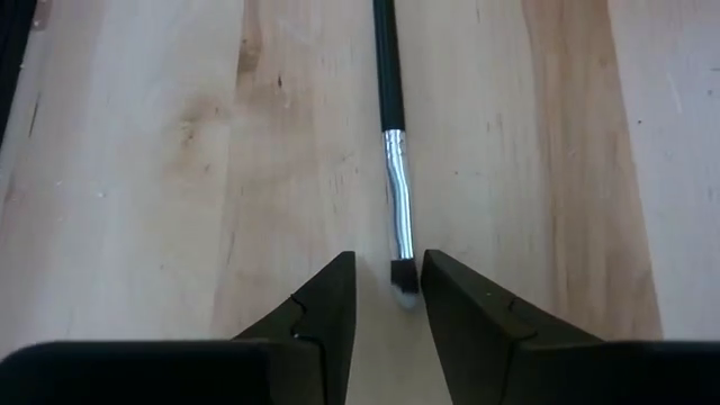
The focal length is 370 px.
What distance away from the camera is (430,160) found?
0.117m

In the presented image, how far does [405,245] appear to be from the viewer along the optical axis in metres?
0.109

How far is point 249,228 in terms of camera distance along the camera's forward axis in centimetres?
12.0

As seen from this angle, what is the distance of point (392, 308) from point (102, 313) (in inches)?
3.77

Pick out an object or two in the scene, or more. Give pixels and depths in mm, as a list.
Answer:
- brush (389, 101): 118 mm

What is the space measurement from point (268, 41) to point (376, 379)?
4.81 inches

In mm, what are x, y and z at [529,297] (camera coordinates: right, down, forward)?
(48, 26, 104)

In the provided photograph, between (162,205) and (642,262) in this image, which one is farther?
(162,205)

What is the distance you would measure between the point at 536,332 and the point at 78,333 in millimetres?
138

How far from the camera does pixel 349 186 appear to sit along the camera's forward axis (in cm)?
11.9

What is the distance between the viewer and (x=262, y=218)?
0.120m

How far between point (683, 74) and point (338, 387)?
5.38 inches

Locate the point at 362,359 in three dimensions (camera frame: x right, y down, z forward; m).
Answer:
(0.000, 0.045, 0.106)

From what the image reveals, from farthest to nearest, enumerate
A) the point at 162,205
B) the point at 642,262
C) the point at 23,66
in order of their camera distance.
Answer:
the point at 23,66, the point at 162,205, the point at 642,262

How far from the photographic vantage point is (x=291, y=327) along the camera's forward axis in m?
0.062

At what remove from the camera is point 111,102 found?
13.8 cm

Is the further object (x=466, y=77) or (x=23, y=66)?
(x=23, y=66)

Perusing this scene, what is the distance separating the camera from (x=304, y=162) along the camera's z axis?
0.402ft
